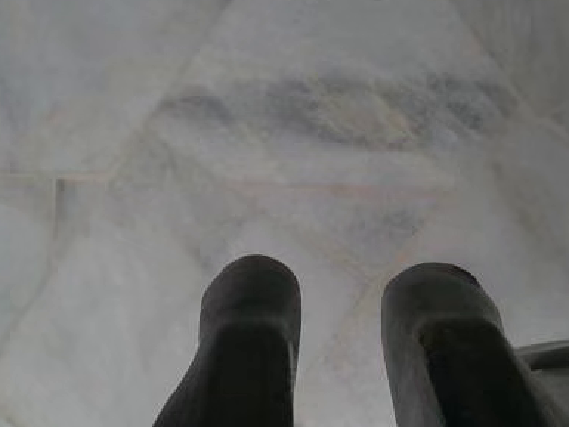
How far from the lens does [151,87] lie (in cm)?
64.3

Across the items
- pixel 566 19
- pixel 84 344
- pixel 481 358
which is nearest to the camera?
pixel 481 358

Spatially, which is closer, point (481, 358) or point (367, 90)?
point (481, 358)

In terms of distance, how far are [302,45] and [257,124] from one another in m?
0.09

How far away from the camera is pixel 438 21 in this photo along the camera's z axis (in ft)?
1.96

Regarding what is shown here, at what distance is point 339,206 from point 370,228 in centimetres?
3.8

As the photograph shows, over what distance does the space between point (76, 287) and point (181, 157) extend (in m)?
0.18

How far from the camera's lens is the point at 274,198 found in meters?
0.61

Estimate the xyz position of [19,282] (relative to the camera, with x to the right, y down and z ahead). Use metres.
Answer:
(-0.290, 0.077, 0.661)

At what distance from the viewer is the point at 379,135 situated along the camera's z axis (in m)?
0.60

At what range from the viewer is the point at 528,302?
56.7 centimetres

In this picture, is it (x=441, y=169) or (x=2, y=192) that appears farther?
(x=2, y=192)

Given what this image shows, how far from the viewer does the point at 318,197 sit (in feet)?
1.99

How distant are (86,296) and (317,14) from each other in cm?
38.0

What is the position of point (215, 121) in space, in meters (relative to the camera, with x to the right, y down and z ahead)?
(-0.071, -0.093, 0.629)

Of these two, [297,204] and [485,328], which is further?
[297,204]

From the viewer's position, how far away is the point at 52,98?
663 mm

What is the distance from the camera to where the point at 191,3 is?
638 millimetres

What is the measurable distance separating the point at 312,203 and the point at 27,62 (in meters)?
0.35

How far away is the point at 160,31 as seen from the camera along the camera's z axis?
0.64 m

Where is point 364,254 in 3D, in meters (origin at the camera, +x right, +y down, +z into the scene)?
(0.080, 0.042, 0.596)

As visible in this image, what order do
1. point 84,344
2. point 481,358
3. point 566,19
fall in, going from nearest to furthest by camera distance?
point 481,358, point 566,19, point 84,344

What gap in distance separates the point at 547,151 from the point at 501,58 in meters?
0.10
